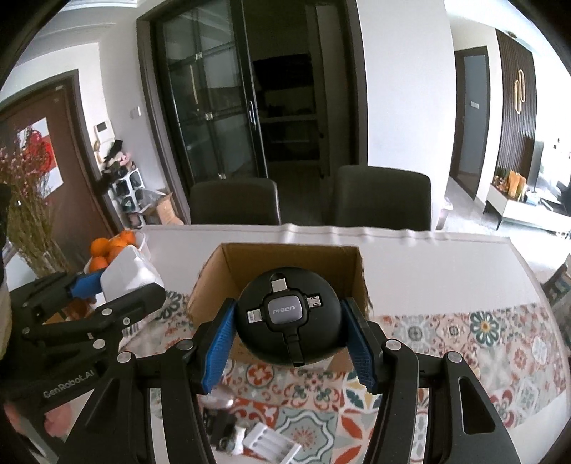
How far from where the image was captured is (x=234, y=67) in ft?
3.55

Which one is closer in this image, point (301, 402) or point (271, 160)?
point (301, 402)

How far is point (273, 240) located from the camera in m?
0.62

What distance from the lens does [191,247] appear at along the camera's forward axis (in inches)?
25.16

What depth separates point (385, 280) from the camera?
46.0 cm

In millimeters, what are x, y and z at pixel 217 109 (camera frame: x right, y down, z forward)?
(-512, -976, 1301)

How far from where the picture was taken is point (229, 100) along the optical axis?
1246 mm

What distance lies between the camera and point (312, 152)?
3.06 meters

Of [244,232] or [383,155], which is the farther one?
[383,155]

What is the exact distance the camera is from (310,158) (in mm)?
3134

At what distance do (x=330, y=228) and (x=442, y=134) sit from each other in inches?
44.91

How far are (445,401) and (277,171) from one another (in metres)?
3.17

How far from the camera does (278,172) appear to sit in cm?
298.3

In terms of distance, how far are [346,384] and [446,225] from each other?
6.996 ft

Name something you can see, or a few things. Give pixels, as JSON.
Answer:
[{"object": "white ribbed holder", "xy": [271, 443]}, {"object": "patterned runner", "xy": [482, 343]}, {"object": "round black multi-plug cable reel", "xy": [289, 319]}]

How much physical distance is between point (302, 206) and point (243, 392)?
1.96 meters

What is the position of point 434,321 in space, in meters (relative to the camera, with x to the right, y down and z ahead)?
(0.295, 0.151, 0.354)

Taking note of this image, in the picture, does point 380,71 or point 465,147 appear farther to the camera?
point 465,147
